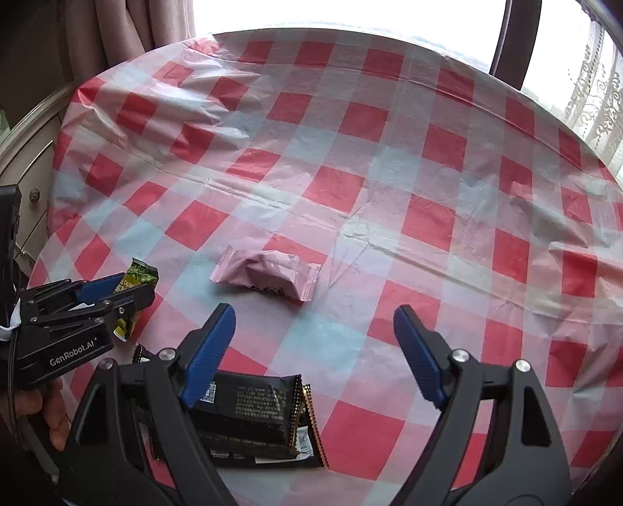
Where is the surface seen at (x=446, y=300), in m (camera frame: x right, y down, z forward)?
(0.118, 0.053, 0.189)

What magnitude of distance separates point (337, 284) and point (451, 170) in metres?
0.20

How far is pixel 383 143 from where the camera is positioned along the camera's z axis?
272 mm

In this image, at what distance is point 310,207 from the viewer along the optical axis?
0.25 m

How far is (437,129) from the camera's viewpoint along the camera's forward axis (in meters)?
0.26

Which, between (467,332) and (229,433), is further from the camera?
(467,332)

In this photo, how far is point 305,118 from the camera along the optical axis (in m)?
0.30

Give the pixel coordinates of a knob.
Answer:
[35,195]

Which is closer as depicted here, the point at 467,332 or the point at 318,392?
the point at 318,392

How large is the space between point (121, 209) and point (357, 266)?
0.997 feet

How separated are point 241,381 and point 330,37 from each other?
0.45m

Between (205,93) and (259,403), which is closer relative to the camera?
(259,403)

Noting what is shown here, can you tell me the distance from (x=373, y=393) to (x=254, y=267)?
13.2 cm

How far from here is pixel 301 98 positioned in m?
0.30

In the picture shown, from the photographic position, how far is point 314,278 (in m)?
0.19

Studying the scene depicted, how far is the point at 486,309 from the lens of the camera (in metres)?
0.18

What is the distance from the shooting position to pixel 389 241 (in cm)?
22.3

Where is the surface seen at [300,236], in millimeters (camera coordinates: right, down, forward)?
(-14, -6, 226)
